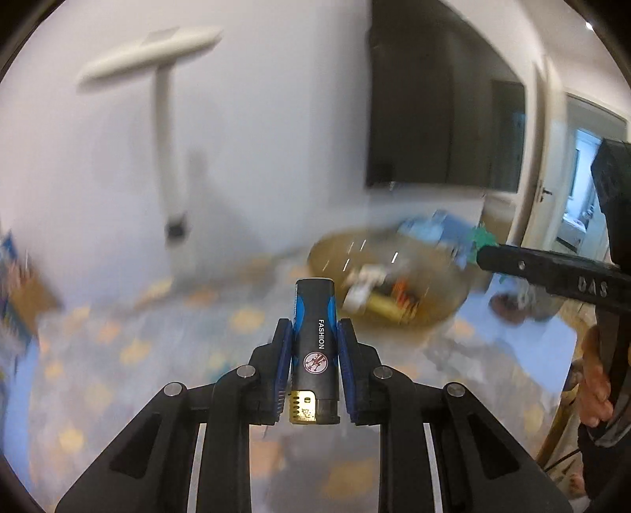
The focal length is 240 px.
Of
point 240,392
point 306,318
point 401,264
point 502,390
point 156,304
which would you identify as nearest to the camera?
point 240,392

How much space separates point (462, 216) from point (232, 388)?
100.9cm

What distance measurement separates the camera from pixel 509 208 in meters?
0.321

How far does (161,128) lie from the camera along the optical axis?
11.63 inches

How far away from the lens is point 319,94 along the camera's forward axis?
0.389 meters

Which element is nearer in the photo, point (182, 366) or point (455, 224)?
point (182, 366)

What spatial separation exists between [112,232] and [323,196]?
0.437m

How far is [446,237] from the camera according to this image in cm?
61.7

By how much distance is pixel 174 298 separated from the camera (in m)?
0.348

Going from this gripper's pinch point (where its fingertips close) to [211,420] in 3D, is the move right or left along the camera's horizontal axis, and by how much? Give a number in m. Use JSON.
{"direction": "left", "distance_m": 0.029}

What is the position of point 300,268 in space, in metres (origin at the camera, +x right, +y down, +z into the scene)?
(-0.024, 0.008, 0.472)

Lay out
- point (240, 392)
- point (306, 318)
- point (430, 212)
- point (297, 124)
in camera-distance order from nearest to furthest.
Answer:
point (240, 392)
point (306, 318)
point (297, 124)
point (430, 212)

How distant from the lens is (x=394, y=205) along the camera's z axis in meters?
0.621

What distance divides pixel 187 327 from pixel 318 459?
25.0 centimetres

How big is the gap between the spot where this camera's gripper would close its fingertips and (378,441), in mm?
183

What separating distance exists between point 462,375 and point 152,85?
647 mm

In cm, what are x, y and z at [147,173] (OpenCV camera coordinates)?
(-27.9, -15.5, 31.9)

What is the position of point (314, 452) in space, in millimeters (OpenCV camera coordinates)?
(2, 191, 193)

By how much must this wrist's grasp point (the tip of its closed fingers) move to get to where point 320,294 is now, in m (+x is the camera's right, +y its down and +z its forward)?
(0.004, -0.018, 0.003)

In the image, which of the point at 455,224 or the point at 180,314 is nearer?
the point at 180,314

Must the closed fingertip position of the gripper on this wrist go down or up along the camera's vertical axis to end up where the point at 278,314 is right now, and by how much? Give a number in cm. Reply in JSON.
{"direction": "down", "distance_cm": 4.3}

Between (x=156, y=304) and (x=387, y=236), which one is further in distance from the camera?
(x=387, y=236)

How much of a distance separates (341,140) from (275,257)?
27.9 cm

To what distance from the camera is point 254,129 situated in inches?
14.80

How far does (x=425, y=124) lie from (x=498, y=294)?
394 millimetres

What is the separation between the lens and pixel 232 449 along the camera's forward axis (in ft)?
0.153

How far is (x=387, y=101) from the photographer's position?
35.5 centimetres
